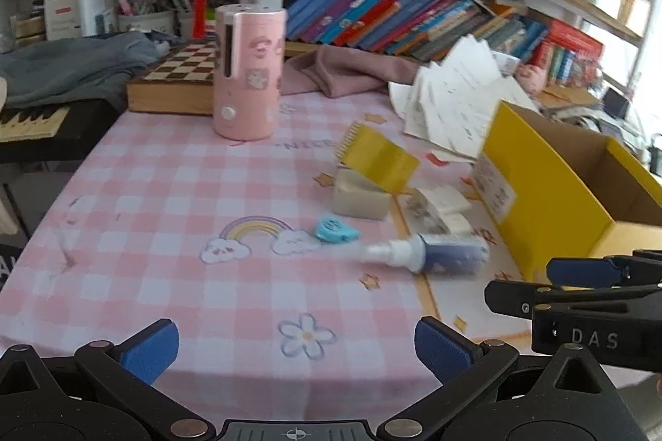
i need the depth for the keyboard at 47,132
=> 16 in.
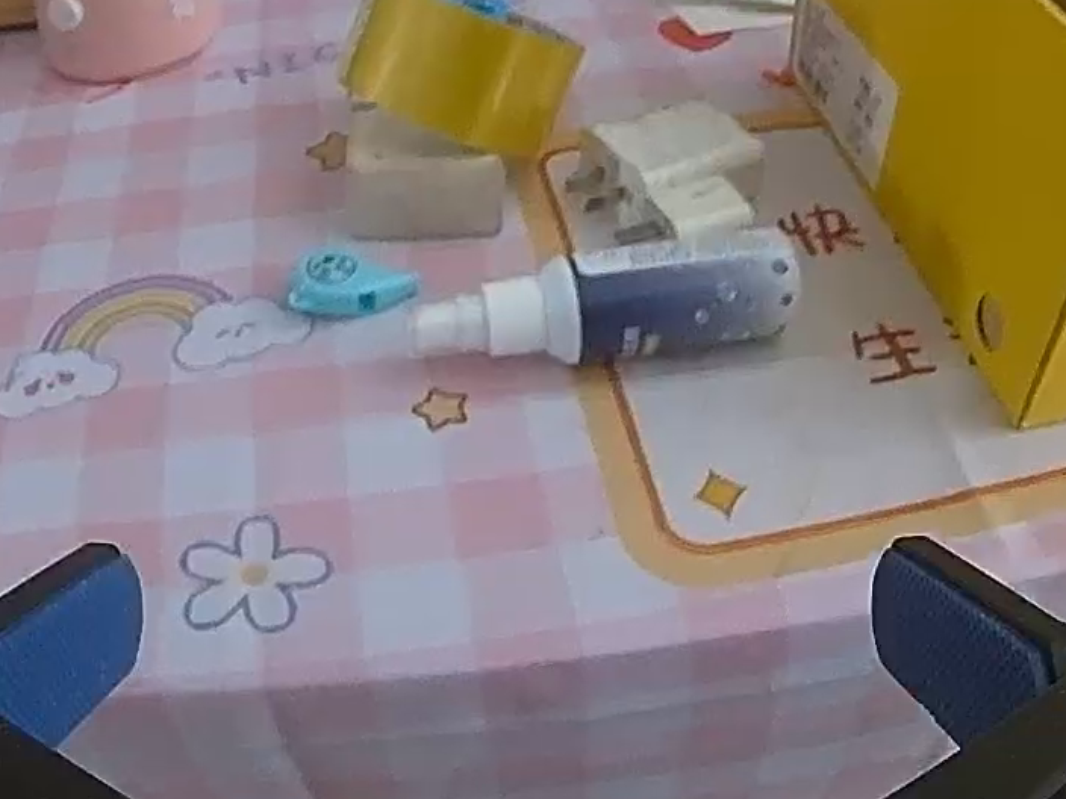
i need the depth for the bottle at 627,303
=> 13 in.
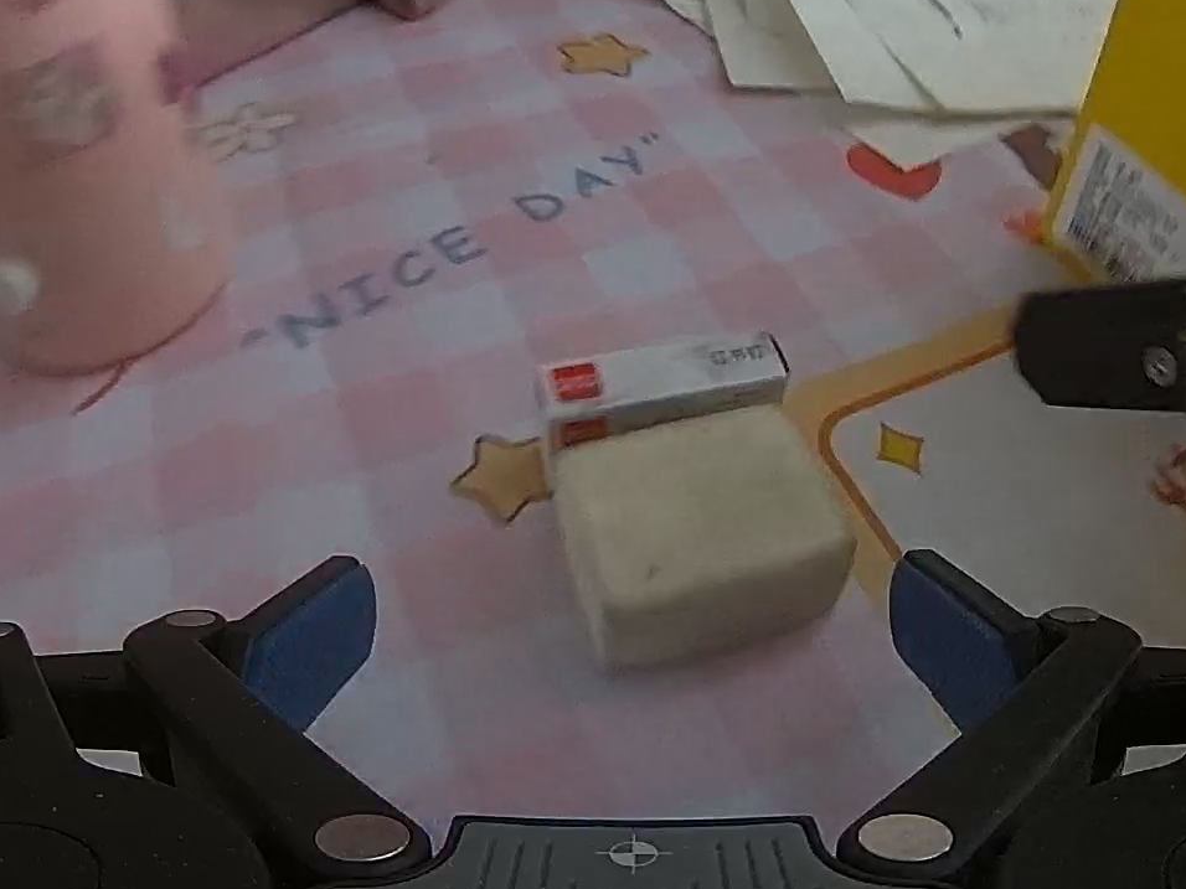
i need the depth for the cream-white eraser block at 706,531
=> 7 in.
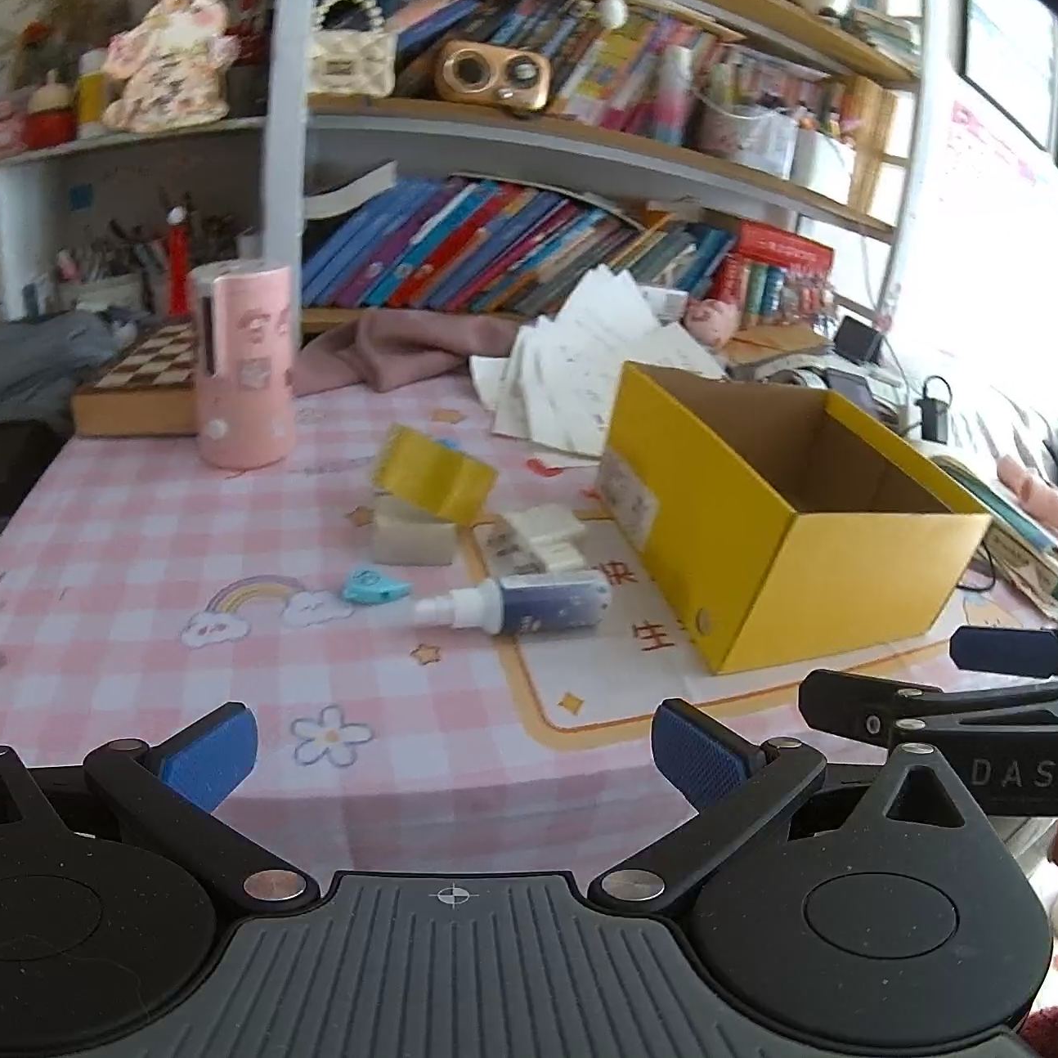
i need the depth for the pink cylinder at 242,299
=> 16 in.
